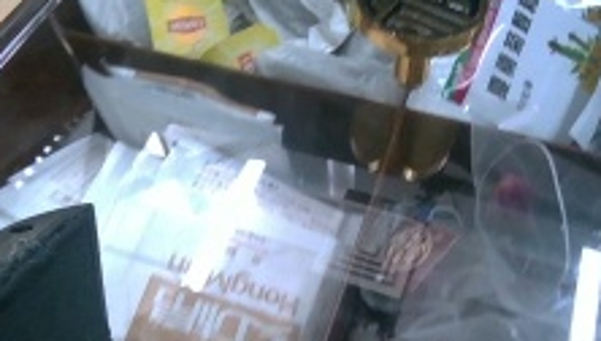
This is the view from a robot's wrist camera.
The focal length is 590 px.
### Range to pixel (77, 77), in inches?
Measured from the camera, pixel (77, 77) is 8.2 inches away.

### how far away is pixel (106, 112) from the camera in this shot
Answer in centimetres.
From the lens, pixel (106, 112) is about 19.9 centimetres away.

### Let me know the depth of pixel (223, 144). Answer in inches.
From the viewpoint of this photo, pixel (223, 144) is 7.3 inches away.

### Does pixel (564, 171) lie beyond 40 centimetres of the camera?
no

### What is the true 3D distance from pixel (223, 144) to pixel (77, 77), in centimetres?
Taking depth into account, pixel (223, 144) and pixel (77, 77) are 6.3 centimetres apart.

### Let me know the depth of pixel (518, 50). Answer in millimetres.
Pixel (518, 50) lies at roughly 191 millimetres from the camera.

